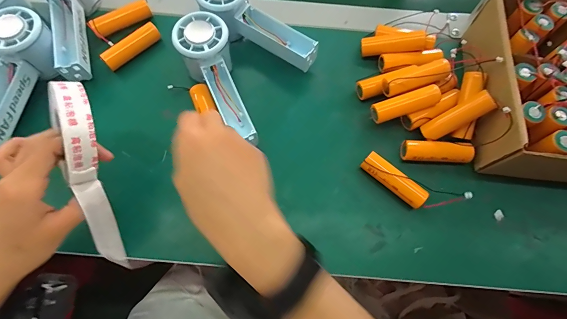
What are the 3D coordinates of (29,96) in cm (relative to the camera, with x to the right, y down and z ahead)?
(-27.9, -6.9, 34.9)

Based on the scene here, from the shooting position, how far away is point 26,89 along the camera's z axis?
1.122 ft

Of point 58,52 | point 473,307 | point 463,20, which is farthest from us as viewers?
point 473,307

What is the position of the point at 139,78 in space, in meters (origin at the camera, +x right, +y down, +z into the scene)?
(-0.170, -0.096, 0.375)

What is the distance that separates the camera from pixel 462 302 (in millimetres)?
777

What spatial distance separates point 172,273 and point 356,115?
14.20 inches

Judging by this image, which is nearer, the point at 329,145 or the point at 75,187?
the point at 75,187

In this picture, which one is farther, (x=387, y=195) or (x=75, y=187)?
(x=387, y=195)

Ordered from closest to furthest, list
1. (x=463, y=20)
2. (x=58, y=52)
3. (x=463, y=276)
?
(x=463, y=276), (x=58, y=52), (x=463, y=20)

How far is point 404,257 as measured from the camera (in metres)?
0.316

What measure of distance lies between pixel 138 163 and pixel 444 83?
13.86 inches

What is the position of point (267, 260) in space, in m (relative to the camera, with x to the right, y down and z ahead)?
(-0.011, 0.068, 0.216)

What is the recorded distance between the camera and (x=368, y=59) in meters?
0.392

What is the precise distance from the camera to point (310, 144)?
13.90 inches

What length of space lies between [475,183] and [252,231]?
271mm

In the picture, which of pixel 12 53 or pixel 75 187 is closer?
pixel 75 187

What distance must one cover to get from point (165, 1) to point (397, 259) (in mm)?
422

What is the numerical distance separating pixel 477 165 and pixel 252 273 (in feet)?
0.882

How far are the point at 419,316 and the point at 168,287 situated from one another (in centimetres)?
61.2

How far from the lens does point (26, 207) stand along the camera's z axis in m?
0.239

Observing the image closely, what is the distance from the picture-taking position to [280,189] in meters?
0.333

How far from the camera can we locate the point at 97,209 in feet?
0.875

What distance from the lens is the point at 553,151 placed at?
0.287 m
